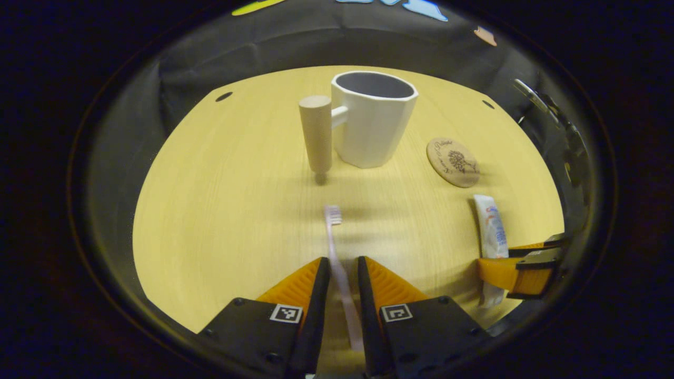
Going by depth from the camera, is the pink toothbrush near x=333, y=217 the nearer one relative to the white cup near x=375, y=126? Answer yes or no.
Answer:
no
From where the camera stands, is pixel x=430, y=105 or the light wooden desk near x=221, y=210 closer?
Answer:
the light wooden desk near x=221, y=210
Check if pixel x=459, y=137 is closer to camera than pixel x=228, y=168. Answer yes or no.
Answer:
no
Determine whether pixel x=448, y=159 is located at a distance greater than 40 centimeters from the camera. Answer yes or no.
Answer:
no
